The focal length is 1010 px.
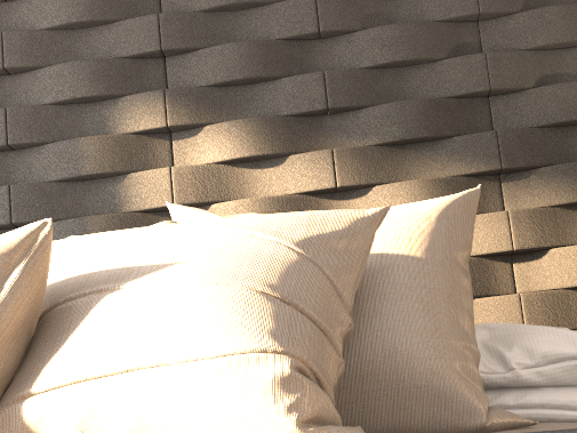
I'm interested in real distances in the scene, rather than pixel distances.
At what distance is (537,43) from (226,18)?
0.78 m

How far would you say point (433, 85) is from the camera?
8.15 ft

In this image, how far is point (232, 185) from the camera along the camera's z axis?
8.13 feet

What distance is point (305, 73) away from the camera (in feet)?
8.17

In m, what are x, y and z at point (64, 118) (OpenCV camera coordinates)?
(-0.56, -0.25, 2.54)

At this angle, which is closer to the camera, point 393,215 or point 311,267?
point 311,267

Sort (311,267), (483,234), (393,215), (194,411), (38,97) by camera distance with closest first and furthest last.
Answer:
1. (194,411)
2. (311,267)
3. (393,215)
4. (483,234)
5. (38,97)

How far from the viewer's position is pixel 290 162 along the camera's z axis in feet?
8.10

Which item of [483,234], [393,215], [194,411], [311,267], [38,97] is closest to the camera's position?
[194,411]

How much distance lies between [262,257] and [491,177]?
43.9 inches

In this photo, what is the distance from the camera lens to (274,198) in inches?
96.0

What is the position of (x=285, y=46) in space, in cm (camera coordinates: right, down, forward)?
(-1, -43, 252)

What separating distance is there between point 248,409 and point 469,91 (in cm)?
138

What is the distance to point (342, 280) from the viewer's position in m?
1.55

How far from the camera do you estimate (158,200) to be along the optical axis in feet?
8.07

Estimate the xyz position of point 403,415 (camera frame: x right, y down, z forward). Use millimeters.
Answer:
(185, 318, 1610)

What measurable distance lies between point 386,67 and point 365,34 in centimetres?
10

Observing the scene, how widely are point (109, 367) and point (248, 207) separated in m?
1.12

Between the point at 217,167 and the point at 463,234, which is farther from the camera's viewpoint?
the point at 217,167

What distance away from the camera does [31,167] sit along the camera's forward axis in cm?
253

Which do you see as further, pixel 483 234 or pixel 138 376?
pixel 483 234

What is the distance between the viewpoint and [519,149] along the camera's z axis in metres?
2.42

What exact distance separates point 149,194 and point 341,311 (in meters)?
1.06
